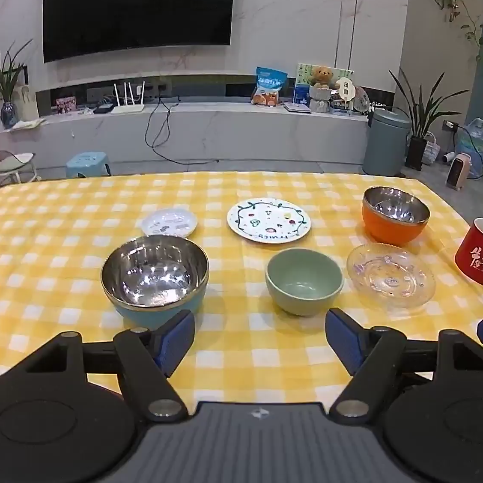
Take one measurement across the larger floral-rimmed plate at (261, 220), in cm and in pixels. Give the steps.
Real size ~ 15.0 cm
Opposite edges: (226, 217), (310, 223)
Apparent size = sqrt((310 - 226)**2 + (223 - 217)**2) = 84 px
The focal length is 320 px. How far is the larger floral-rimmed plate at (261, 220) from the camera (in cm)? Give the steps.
Distance = focal length * real size / apparent size = 320 * 15.0 / 84 = 57.1 cm
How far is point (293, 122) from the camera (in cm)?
183.0
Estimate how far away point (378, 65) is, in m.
1.88
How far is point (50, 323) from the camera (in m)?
0.35
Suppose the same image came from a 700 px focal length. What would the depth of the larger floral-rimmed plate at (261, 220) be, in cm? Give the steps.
Distance = focal length * real size / apparent size = 700 * 15.0 / 84 = 125.0 cm
